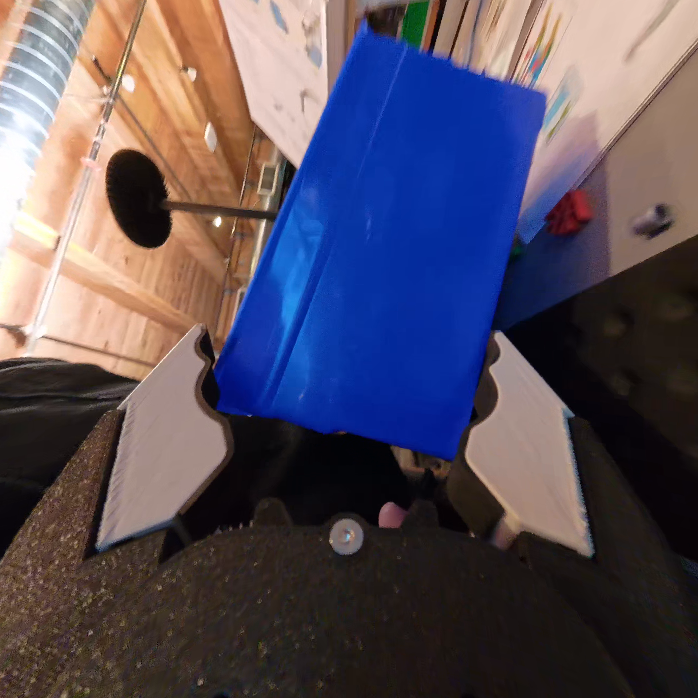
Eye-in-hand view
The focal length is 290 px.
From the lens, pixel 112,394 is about 27.1 cm away.
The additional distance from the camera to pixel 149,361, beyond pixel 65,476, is 392.5 cm.
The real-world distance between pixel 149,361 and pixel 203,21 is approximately 439.4 cm.
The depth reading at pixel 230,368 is 12.3 cm.
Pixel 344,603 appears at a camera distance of 4.4 cm.
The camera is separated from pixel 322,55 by 37.4 cm.
